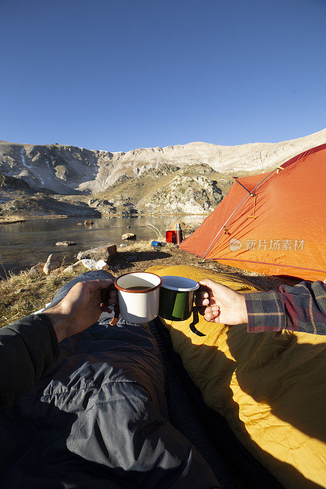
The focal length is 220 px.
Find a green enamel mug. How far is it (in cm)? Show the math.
Position in the image: (177, 297)
Endpoints: (172, 320), (180, 277)
Size in pixels = √((180 − 172)² + (320 − 277)²) = 44 px
Physical size ≈ 8.5 cm
Depth = focal length × physical size ÷ size in pixels = 220 × 8.5 ÷ 44 = 42.5 cm
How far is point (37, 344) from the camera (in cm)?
34.7
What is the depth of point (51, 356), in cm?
36.2
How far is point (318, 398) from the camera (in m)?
0.406
